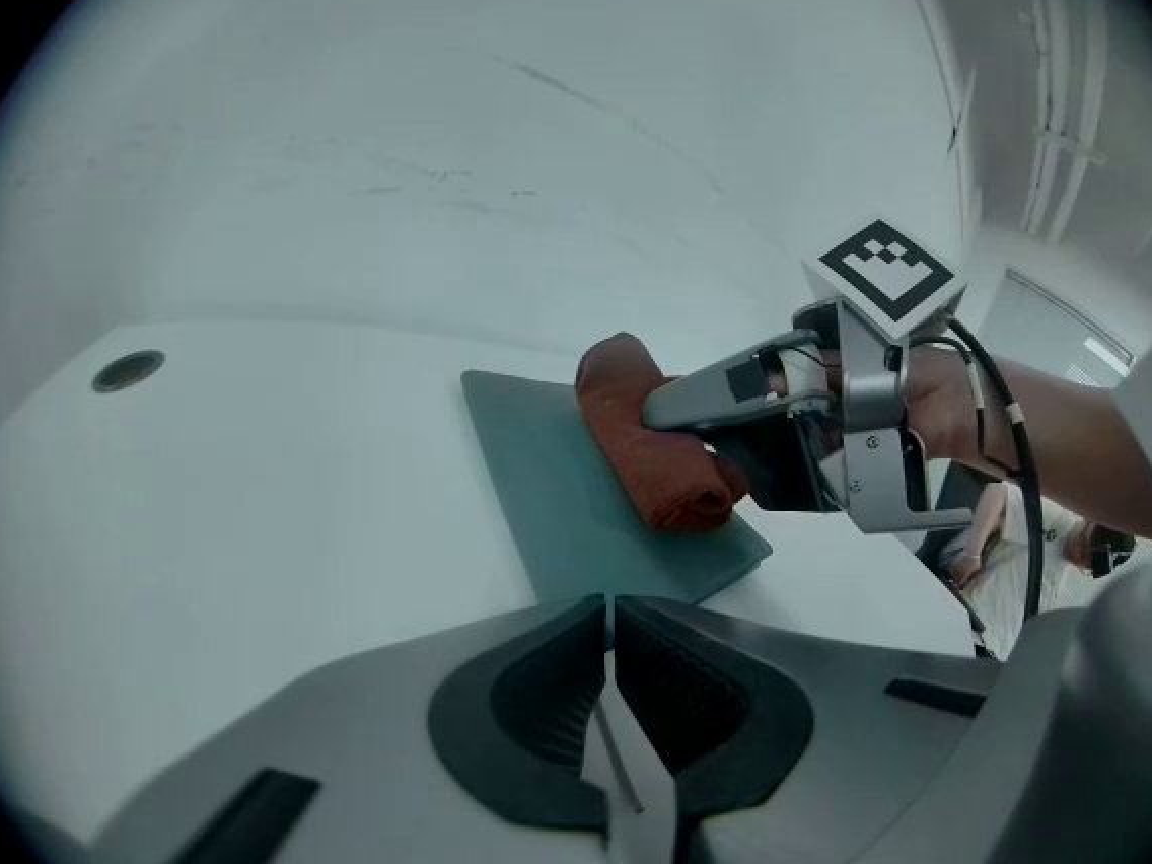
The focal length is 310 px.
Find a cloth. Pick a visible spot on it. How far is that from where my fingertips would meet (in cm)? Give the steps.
Where the fingertips would meet: at (629, 595), depth ≈ 11.0 cm
Cloth: at (652, 455), depth ≈ 18.0 cm
Forward = object depth - fingertip depth = 18.0 - 11.0 = 7.0 cm
Right of the fingertips ≈ 1.8 cm
Down from the fingertips ≈ -5.3 cm
Straight-line distance = sqrt(forward^2 + right^2 + down^2) = sqrt(7.0^2 + 1.8^2 + (-5.3)^2) = 9.0 cm
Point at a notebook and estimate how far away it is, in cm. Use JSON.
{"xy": [556, 485], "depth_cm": 17.9}
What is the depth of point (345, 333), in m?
0.247
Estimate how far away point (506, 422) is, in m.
0.202
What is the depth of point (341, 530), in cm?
11.2
